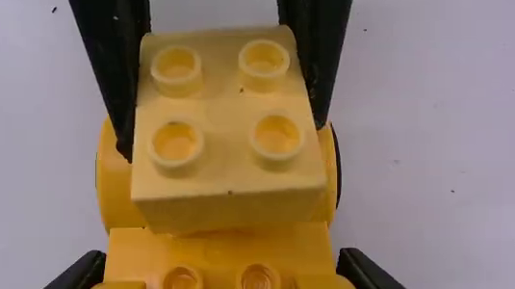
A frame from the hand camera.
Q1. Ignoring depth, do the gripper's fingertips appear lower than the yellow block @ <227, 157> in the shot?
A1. Yes

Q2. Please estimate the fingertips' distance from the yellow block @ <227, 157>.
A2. Roughly 43 mm

